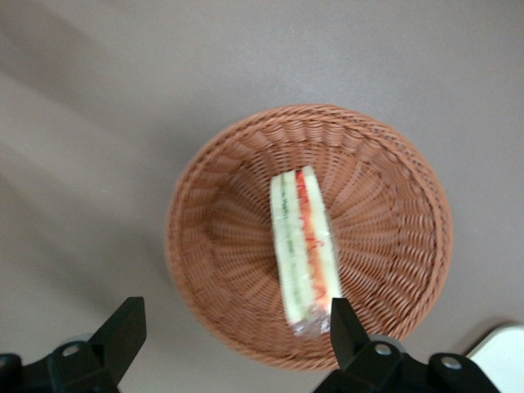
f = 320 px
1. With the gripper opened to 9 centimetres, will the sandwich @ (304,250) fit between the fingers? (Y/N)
Y
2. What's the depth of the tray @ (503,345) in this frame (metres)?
~0.393 metres
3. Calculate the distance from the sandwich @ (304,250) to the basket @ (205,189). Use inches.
~5.2 inches
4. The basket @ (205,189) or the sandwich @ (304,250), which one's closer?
the sandwich
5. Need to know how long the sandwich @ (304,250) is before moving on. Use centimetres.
~15.8 centimetres
